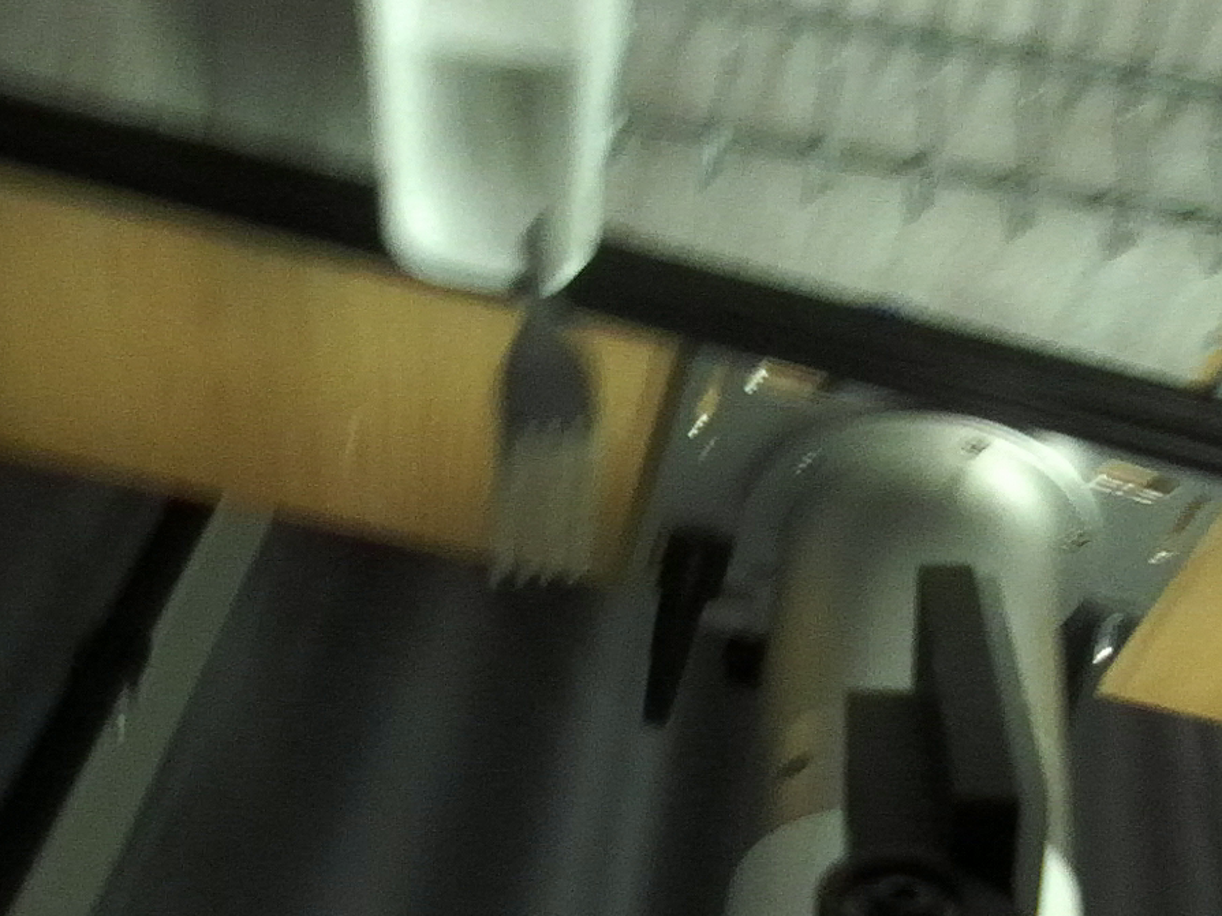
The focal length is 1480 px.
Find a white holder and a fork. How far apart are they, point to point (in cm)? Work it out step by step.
White holder: at (489, 92), depth ≈ 32.5 cm
Fork: at (544, 440), depth ≈ 50.8 cm
Difference across the image ≈ 5.7 cm
Depth difference = 50.8 - 32.5 = 18.3 cm
Straight-line distance = √(difference across the image² + depth difference²) = √(5.7² + 18.3²) = 19.2 cm
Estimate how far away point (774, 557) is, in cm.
50.9
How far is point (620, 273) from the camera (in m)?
0.452
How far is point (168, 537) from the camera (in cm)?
73.6
